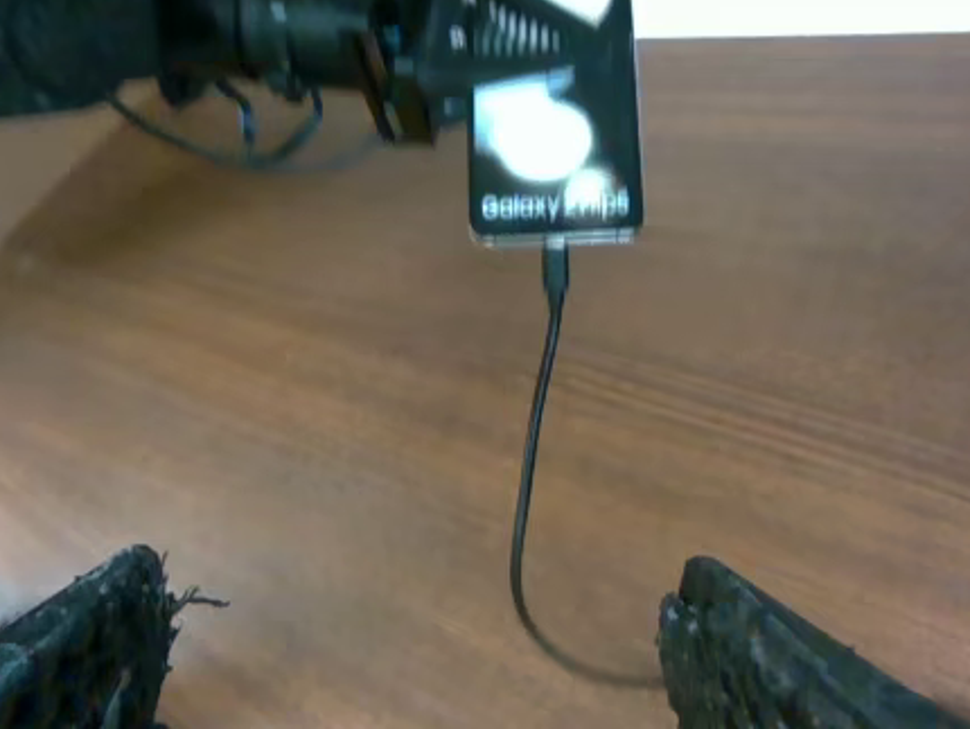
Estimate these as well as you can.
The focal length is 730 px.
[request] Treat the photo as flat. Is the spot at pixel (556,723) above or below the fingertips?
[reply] below
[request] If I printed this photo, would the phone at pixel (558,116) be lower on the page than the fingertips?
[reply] no
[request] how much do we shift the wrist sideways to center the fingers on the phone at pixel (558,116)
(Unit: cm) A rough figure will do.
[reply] right by 5
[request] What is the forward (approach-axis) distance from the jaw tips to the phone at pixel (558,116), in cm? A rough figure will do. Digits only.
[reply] 24
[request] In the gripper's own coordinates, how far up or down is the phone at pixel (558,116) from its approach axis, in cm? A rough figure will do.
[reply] up by 2
